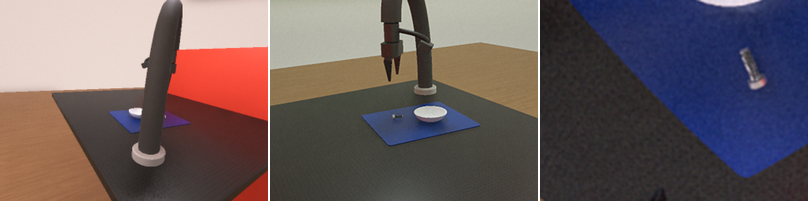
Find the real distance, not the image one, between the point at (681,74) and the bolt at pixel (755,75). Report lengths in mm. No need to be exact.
65
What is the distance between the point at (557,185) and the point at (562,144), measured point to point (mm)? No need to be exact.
91
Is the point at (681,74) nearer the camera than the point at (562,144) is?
Yes.
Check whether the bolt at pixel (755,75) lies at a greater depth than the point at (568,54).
No.
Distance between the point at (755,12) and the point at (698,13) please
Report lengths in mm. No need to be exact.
45
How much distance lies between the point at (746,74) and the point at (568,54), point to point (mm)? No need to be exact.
175
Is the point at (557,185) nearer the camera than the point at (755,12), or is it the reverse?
point at (755,12)
